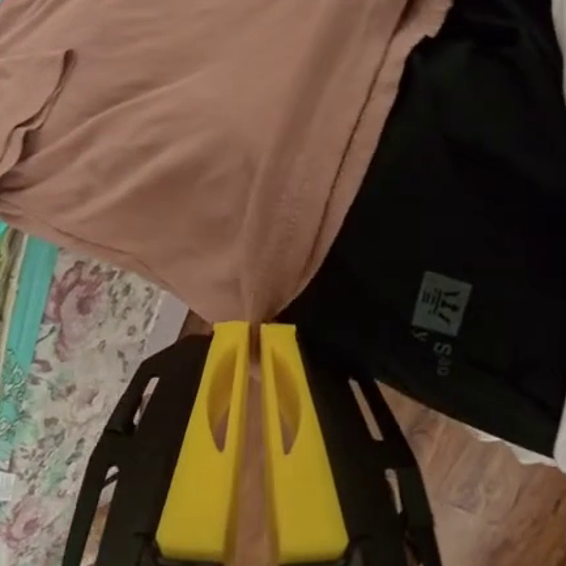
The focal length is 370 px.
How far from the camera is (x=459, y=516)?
747 millimetres

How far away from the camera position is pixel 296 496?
6.6 cm

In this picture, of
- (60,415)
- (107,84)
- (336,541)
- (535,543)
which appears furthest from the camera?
(535,543)

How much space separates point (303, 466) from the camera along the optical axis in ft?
0.236

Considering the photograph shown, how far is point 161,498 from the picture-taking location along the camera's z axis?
0.062 m

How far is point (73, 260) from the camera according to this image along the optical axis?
1.292 feet

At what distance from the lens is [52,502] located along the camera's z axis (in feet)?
1.528

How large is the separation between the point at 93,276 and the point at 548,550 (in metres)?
1.271

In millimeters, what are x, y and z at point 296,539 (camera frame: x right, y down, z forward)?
(3, 47, 57)

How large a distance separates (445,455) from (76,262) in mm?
857

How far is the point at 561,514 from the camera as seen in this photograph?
698mm

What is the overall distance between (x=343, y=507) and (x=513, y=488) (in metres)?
0.994

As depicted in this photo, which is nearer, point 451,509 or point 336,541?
point 336,541

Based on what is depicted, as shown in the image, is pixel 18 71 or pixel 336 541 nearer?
pixel 336 541

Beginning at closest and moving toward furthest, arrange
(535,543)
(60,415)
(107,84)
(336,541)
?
(336,541)
(107,84)
(60,415)
(535,543)

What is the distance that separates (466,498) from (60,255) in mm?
982

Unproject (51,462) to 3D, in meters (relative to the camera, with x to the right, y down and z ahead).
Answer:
(-0.349, 0.260, 0.441)

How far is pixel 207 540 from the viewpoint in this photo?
56 millimetres

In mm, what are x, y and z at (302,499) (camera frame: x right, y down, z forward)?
(4, 43, 65)

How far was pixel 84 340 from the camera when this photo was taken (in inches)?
17.56

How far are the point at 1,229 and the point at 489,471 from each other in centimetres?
104.1
